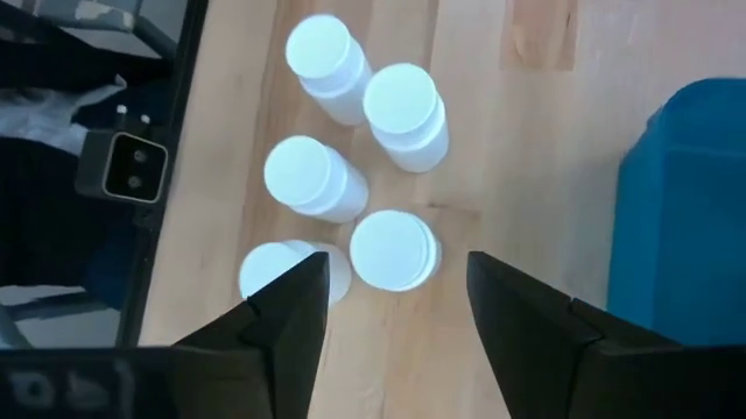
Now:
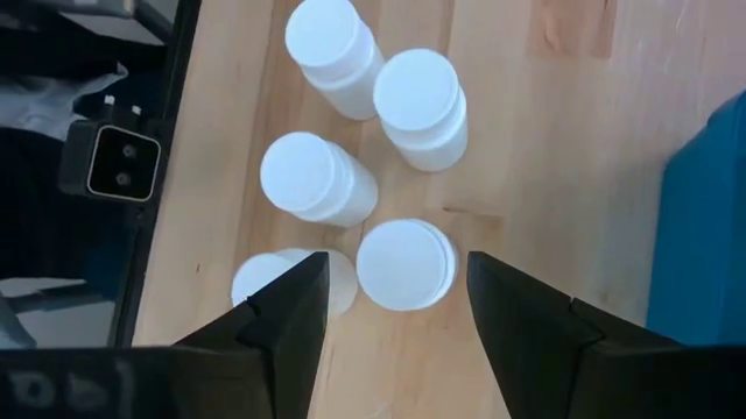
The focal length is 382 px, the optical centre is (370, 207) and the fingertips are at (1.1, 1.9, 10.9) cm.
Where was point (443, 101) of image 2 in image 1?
[424, 109]
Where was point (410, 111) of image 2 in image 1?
[397, 116]
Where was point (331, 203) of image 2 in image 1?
[327, 199]
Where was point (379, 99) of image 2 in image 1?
[368, 106]
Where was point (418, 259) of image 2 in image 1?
[405, 244]
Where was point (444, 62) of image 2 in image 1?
[425, 75]
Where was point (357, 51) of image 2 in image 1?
[348, 65]
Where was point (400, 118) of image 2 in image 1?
[387, 122]
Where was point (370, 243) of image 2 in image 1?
[362, 231]
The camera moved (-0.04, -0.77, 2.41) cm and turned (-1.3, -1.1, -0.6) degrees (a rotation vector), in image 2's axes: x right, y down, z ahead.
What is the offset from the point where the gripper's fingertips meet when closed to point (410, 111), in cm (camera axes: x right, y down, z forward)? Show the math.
In image 1: (397, 116)
Lens distortion: small
Corrected for the turn = (397, 116) rotated by (1.3, 1.1, 0.6) degrees = (406, 107)
Shift in x = 406 − 410 = -4 px, too small to triangulate
Depth by eye ≈ 16.0 cm
Right of the camera = (x − centre x) × depth ÷ focal length = (410 − 370) × 16.0 ÷ 382 = 1.7 cm
Down from the camera = (y − centre y) × depth ÷ focal length = (111 − 207) × 16.0 ÷ 382 = -4.0 cm
Offset = (right, down, depth) − fingertips = (1.7, -4.0, 16.0) − (1.1, 1.9, 10.9) = (0.6, -5.9, 5.1) cm
Between the fingers? no
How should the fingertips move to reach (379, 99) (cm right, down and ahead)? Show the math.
In image 1: (368, 106)
Lens distortion: small
Corrected for the turn = (368, 106) rotated by (1.3, 1.1, 0.6) degrees = (376, 97)
Shift in x = 376 − 379 = -3 px, too small to triangulate
Depth by eye ≈ 16.4 cm
Right of the camera = (x − centre x) × depth ÷ focal length = (379 − 370) × 16.4 ÷ 382 = 0.4 cm
Down from the camera = (y − centre y) × depth ÷ focal length = (99 − 207) × 16.4 ÷ 382 = -4.6 cm
Offset = (right, down, depth) − fingertips = (0.4, -4.6, 16.4) − (1.1, 1.9, 10.9) = (-0.7, -6.5, 5.5) cm
Between the fingers? no
